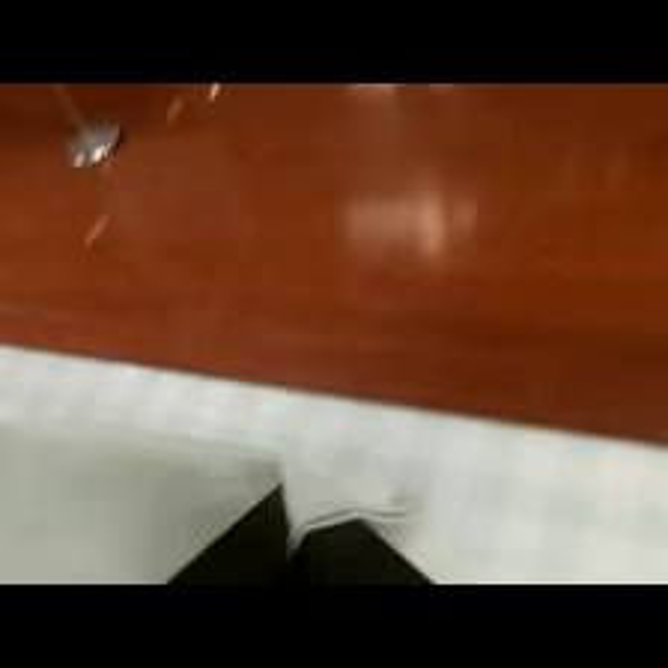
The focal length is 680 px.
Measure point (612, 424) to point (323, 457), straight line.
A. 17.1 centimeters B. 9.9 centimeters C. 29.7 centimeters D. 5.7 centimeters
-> C.
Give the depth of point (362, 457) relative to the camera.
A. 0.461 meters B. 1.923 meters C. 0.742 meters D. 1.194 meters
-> C.
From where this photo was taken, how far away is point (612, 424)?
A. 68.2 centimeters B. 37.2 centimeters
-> A.
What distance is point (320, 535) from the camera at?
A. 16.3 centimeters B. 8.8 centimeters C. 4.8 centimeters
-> A.
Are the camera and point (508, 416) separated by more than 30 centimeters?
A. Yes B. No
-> A.
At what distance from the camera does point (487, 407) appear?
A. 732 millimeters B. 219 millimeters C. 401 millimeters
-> A.
